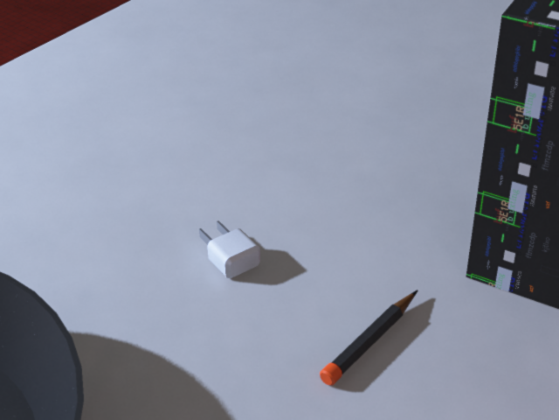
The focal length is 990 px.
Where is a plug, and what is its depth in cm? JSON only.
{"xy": [231, 251], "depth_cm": 58.4}
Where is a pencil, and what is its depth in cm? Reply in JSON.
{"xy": [364, 341], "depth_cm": 53.5}
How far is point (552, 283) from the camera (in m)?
0.556
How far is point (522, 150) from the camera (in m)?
0.518
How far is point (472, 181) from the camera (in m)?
0.661
